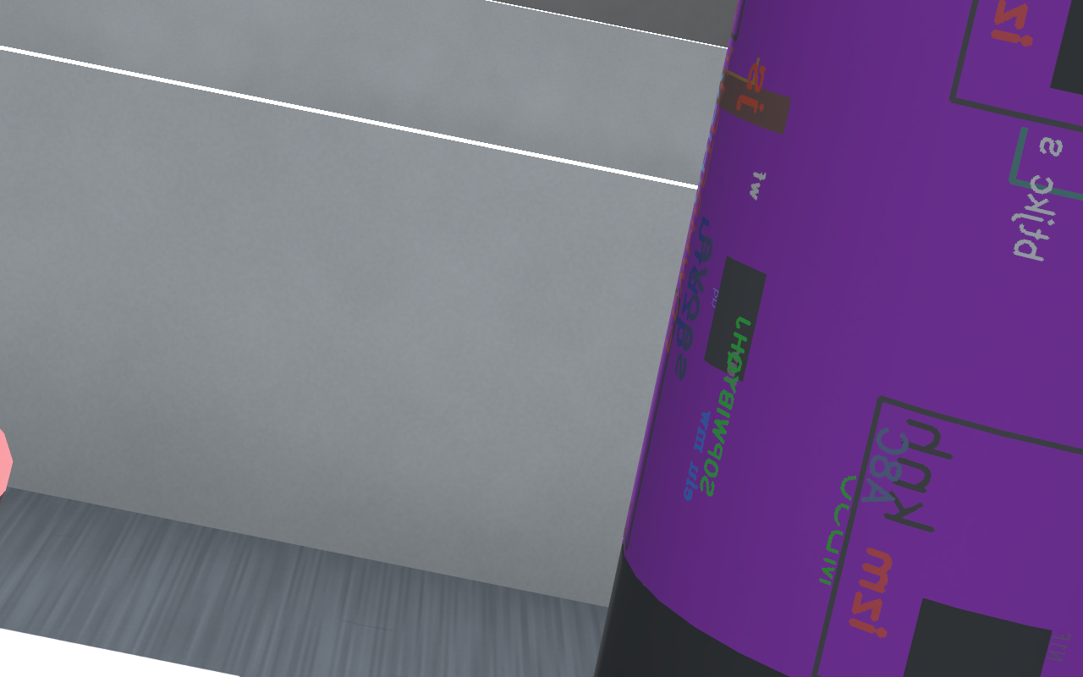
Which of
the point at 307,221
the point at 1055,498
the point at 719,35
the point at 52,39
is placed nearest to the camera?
the point at 1055,498

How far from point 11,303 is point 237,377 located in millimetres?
41

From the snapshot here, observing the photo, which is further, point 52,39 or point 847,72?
point 52,39

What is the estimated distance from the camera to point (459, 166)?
0.34 metres

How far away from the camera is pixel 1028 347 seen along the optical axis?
0.21 metres

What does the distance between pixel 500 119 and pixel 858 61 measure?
523 millimetres

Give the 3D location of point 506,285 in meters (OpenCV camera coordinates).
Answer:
(-0.006, -0.009, 0.347)

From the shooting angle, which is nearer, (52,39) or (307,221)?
(307,221)

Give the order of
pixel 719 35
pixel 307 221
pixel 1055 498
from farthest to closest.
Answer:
pixel 719 35
pixel 307 221
pixel 1055 498

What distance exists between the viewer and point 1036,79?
0.21 meters

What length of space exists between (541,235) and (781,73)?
0.12 meters

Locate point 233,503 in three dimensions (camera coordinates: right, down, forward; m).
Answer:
(-0.054, 0.029, 0.358)

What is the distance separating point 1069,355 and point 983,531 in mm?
21

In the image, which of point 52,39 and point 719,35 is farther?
point 719,35

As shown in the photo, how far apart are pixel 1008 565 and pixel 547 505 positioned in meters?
0.15

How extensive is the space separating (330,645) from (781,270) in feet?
0.40

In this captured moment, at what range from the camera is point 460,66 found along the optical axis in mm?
734

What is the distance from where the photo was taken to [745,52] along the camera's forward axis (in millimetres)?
239

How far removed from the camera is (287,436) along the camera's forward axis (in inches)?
13.96

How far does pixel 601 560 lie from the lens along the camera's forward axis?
35.7 centimetres

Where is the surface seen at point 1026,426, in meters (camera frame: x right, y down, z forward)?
(0.050, 0.009, 0.214)

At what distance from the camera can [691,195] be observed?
1.125ft

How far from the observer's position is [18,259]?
350 mm
